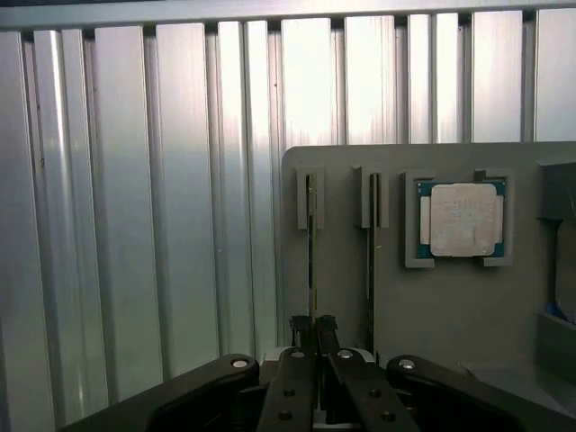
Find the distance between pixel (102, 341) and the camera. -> About 24 centimeters from the camera.
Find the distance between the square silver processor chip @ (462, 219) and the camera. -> About 21 centimeters from the camera.
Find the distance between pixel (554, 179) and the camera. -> About 21 centimeters from the camera.
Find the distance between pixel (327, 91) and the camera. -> About 23 centimeters from the camera.
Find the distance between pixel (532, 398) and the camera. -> About 19 centimeters from the camera.
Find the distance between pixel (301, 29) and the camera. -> About 22 centimeters from the camera.
